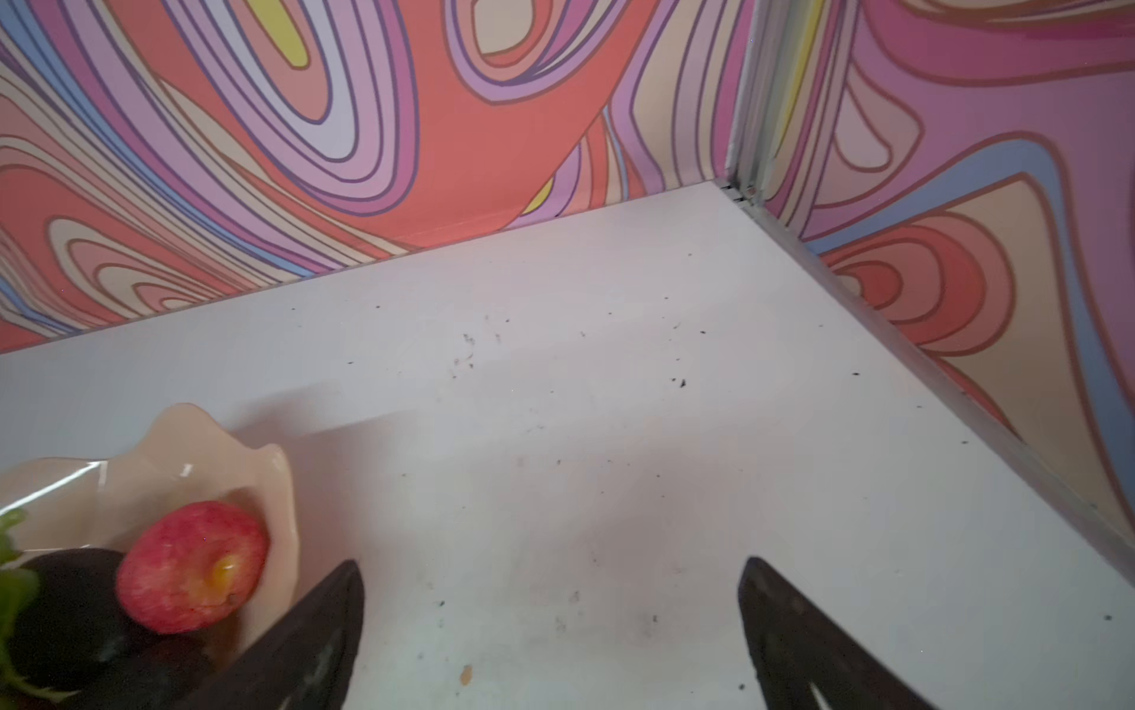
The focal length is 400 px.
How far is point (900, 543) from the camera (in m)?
0.21
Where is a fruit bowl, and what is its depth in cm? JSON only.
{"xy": [92, 504], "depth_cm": 24.9}
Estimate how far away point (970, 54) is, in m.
0.26
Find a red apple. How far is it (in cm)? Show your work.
Location: (191, 568)
Edge pixels: (162, 518), (222, 618)
Size in the image = √((222 − 162)² + (618 − 518)²) = 117 px
Physical size ≈ 5.5 cm
Distance = focal length × physical size ÷ size in the image = 400 × 5.5 ÷ 117 = 18.8 cm
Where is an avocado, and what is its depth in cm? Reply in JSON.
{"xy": [77, 632], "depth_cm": 18.6}
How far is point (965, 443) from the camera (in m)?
0.24
